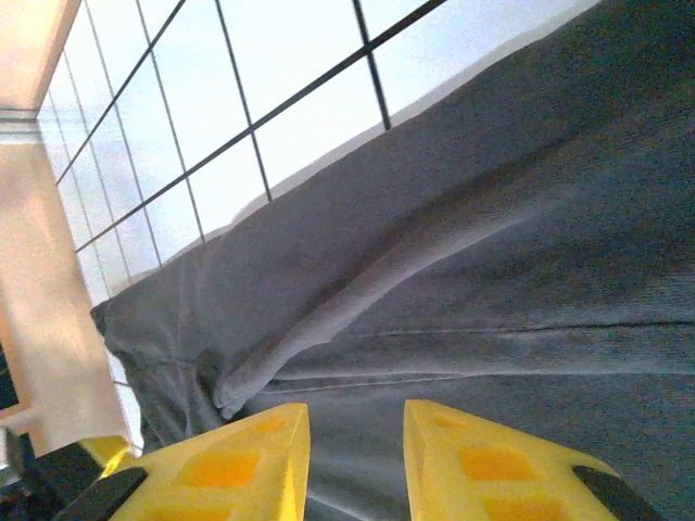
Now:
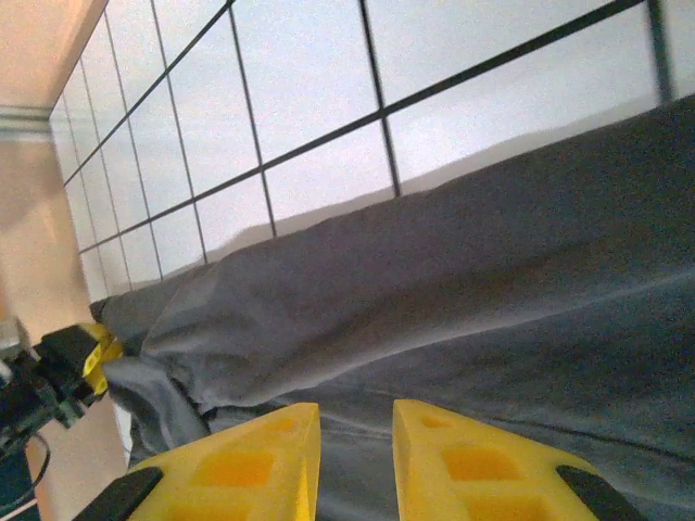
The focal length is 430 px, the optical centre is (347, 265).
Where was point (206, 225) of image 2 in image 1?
[201, 200]
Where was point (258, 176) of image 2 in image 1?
[249, 138]
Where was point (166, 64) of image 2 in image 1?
[149, 39]
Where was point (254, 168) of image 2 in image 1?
[244, 130]
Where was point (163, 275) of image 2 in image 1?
[161, 262]
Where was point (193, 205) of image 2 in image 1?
[186, 180]
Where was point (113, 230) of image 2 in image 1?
[108, 223]
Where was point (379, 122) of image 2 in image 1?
[365, 58]
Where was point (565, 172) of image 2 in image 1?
[554, 70]
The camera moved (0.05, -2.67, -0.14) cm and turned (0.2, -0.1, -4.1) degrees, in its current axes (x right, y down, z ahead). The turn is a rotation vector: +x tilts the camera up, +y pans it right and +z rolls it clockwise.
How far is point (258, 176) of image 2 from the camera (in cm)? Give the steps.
Match in image 1: (249, 138)
Lens distortion: small
Without the rotation = (249, 138) rotated by (-0.2, 0.1, 4.1) degrees = (259, 133)
Shift in y = 133 - 176 = -43 px
Pixels from centre = 133 - 265 = -132 px
Depth = (focal length · move down - pixels from centre · move ahead) / shift = (430 · (-2.67) - (-132) · (-0.14)) / (-43) = (-1148.1 - 18.48) / (-43) = -1166.58 / (-43) = 27.1 cm
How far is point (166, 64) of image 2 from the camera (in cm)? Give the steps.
Match in image 1: (149, 39)
Lens distortion: small
Without the rotation = (149, 39) rotated by (-0.2, 0.1, 4.1) degrees = (167, 28)
Shift in y = 28 - 64 = -36 px
Pixels from centre = 28 - 265 = -237 px
Depth = (focal length · move down - pixels from centre · move ahead) / shift = (430 · (-2.67) - (-237) · (-0.14)) / (-36) = (-1148.1 - 33.18) / (-36) = -1181.28 / (-36) = 32.8 cm
